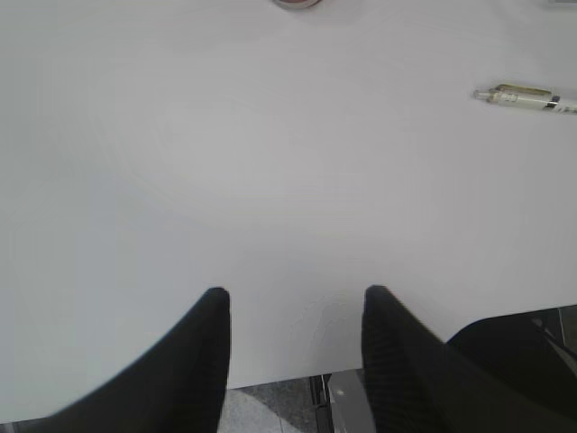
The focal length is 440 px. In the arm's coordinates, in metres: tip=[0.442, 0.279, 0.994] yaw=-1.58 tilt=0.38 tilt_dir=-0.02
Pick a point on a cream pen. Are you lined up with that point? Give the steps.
Cream pen: at (528, 97)
Going straight down, the gripper lands at: (291, 245)
Gap right in the image ≈ 0.180 m
Gap up in the image ≈ 0.114 m
Image right, in the arm's axes = (cos(yaw), sin(yaw)) = (cos(-1.58), sin(-1.58)) = (-0.009, -1.000)
Image up, in the arm's axes = (-sin(yaw), cos(yaw)) = (1.000, -0.009)
Move = gap right · image right + gap up · image up = 0.180 · (-0.009, -1.000) + 0.114 · (1.000, -0.009) = (0.112, -0.181) m
Target = tip + move = (0.442, 0.279) + (0.112, -0.181) = (0.554, 0.098) m
Length of the move = √(0.112² + (-0.181)²) = 0.213 m
Lined up (within 0.02 m)? 0.213 ≥ 0.02, so no
